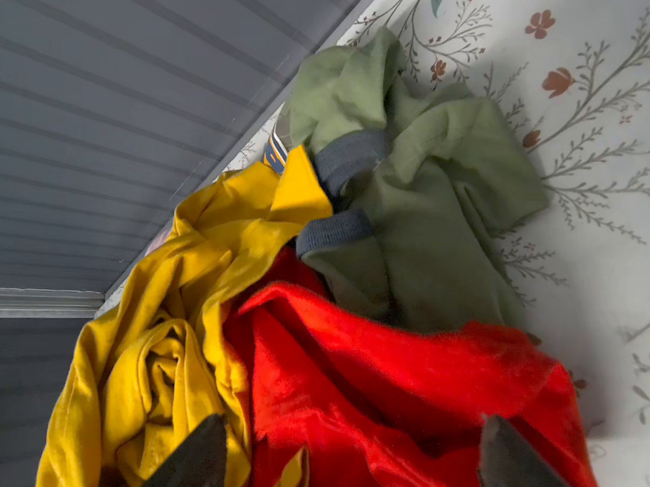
[request] Which side should I shove the mustard-yellow garment located at (150, 380) from, left or right, so it slides out of the frame across the closer side edge?
[reply] right
[request] Which side of centre, left or right, is the only one the part of the cloth located at (455, 188) is absent from?
[reply] left
